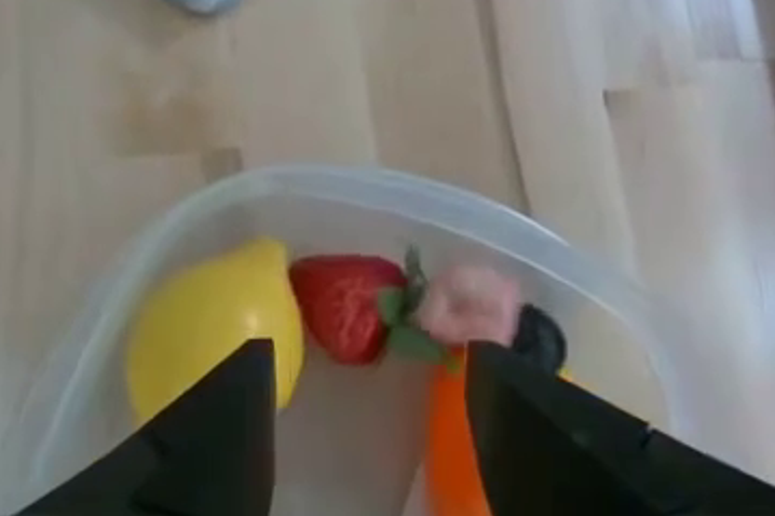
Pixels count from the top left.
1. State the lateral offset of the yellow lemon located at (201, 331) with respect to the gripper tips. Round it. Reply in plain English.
0.04 m to the left or so.
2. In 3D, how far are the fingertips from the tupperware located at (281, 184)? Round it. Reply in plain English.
About 0.12 m from the tupperware located at (281, 184).
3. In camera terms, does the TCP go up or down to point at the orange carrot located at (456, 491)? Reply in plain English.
Needs to go down.
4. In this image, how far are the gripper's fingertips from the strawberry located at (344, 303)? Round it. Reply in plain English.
It measures 0.08 m.
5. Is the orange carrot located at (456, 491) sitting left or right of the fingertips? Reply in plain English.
For the orange carrot located at (456, 491), it's right.
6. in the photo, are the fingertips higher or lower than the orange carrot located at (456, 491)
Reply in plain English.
The fingertips are higher in the photo.
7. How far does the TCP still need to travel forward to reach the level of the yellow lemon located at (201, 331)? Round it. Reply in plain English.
Close to 0.05 m.
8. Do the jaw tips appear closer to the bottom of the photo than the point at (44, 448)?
No.
